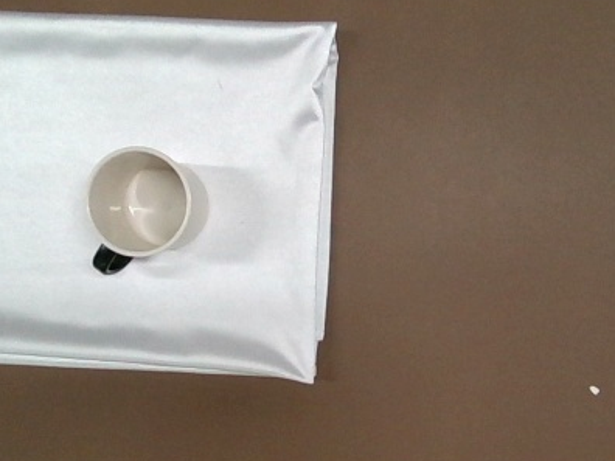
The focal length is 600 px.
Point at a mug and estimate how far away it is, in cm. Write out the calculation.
Pixel: (140, 194)
Opposite edges: (89, 210), (191, 210)
Apparent span = 191 - 89 = 102 px
True span ≈ 10.0 cm
Distance from the camera = focal length · true span / apparent span = 600 · 10.0 / 102 = 58.8 cm
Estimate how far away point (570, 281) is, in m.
0.601
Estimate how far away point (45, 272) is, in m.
0.609
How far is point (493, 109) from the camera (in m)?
0.589
